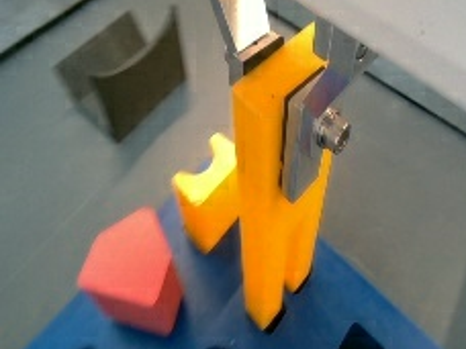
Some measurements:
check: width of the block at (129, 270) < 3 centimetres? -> no
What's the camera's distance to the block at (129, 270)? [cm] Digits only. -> 19.8
